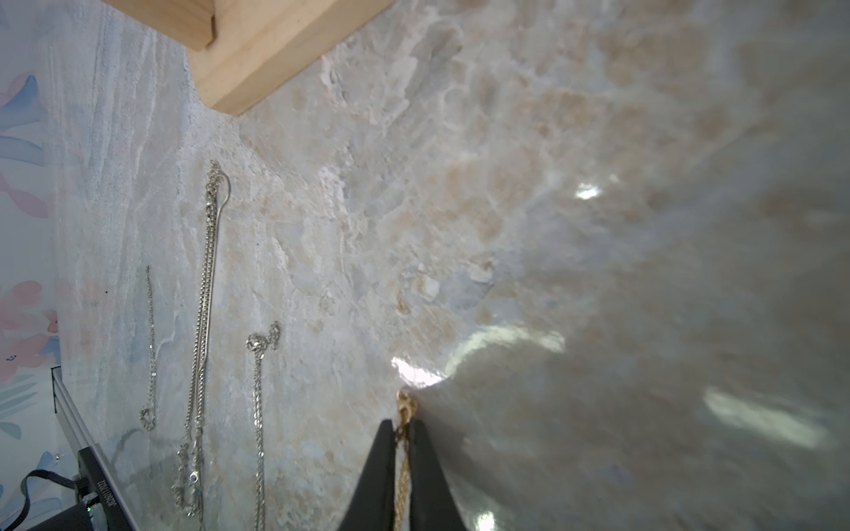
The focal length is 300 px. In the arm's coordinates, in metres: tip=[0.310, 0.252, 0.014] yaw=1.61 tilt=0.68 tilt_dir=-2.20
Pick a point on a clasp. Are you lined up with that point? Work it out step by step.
Clasp: at (405, 405)
Spot straight below the gripper: (408, 435)
Offset right in the picture ≈ -0.002 m
Offset up in the picture ≈ 0.008 m
Picture right, in the arm's axes = (cos(yaw), sin(yaw)) = (cos(1.61), sin(1.61)) = (-0.039, 0.999)
Picture up, in the arm's axes = (-sin(yaw), cos(yaw)) = (-0.999, -0.039)
Move = offset right × picture right + offset up × picture up = -0.002 × (-0.039, 0.999) + 0.008 × (-0.999, -0.039) = (-0.008, -0.002) m
Target = tip + move = (0.310, 0.252) + (-0.008, -0.002) = (0.302, 0.250) m
Distance to move = √((-0.008)² + (-0.002)²) = 0.008 m
Lined up (within 0.02 m)? 0.008 < 0.02, so yes
